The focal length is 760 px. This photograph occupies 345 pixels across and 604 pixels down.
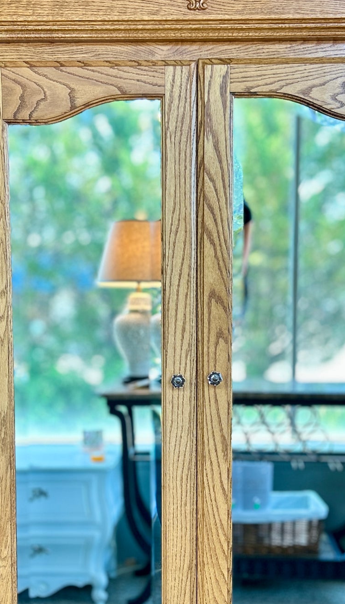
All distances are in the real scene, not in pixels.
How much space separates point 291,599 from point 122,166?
6.73 feet

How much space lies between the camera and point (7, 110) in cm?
174

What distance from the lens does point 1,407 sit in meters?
1.75

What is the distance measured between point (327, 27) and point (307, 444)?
1711 millimetres

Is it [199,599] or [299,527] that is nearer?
[199,599]

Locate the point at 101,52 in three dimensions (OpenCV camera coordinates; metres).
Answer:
(-0.15, -0.54, 1.73)

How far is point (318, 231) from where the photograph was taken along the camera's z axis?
4.62 metres

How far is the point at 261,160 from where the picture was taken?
2835 millimetres

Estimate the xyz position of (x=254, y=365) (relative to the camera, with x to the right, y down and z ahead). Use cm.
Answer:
(47, 36, 434)

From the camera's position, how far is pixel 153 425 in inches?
95.7

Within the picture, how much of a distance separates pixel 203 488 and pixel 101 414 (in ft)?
6.48

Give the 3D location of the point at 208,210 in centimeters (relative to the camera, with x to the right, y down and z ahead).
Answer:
(8, -20, 172)

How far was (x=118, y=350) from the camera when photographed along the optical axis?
3318mm

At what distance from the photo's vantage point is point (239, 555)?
9.11 ft

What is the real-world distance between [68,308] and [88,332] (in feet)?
0.58

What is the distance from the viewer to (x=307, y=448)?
116 inches

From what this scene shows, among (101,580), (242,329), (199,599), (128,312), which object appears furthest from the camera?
(242,329)

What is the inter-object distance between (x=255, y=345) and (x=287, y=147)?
4.72ft

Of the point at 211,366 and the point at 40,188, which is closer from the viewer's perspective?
the point at 211,366

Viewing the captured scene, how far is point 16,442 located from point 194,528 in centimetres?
50

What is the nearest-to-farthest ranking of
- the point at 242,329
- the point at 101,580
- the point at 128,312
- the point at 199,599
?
the point at 199,599, the point at 101,580, the point at 128,312, the point at 242,329

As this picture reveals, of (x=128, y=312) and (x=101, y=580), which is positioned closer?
(x=101, y=580)

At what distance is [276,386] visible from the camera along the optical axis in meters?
3.35
